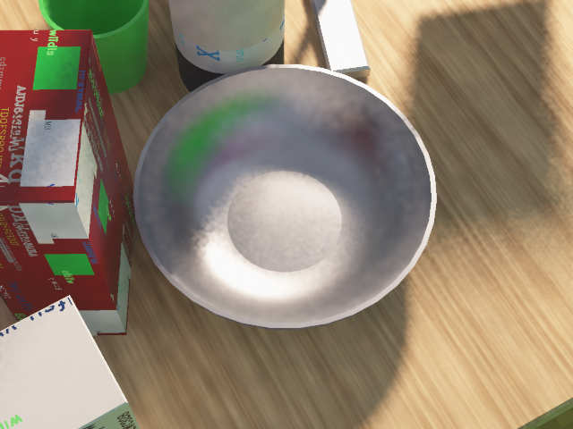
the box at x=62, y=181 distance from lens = 17 inches
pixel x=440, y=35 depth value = 28 inches
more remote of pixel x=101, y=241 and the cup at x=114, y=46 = the cup at x=114, y=46
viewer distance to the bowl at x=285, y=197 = 25 inches
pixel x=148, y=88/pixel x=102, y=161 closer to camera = pixel x=102, y=161
